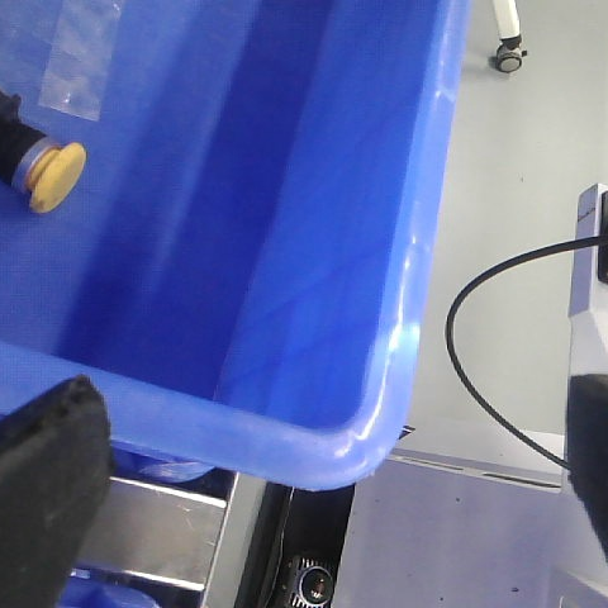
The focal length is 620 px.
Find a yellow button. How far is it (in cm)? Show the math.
Position in the image: (53, 176)
Endpoints: (30, 205), (79, 145)
Apparent size = sqrt((79 - 30)**2 + (205 - 145)**2) = 77 px
True size ~ 3.6 cm
Depth = focal length * true size / apparent size = 620 * 3.6 / 77 = 29.0 cm
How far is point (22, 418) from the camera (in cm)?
8.0
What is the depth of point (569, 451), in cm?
10.7
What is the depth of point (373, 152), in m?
0.255
